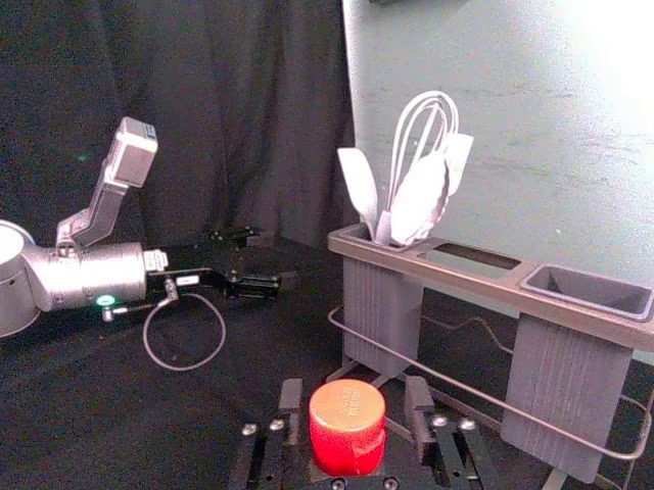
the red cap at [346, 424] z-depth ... 13.9 centimeters
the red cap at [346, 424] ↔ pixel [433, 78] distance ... 83.8 centimeters
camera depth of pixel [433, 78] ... 83.6 centimeters
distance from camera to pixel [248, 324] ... 51.4 centimeters
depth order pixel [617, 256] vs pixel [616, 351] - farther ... pixel [617, 256]
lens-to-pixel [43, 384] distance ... 42.3 centimeters
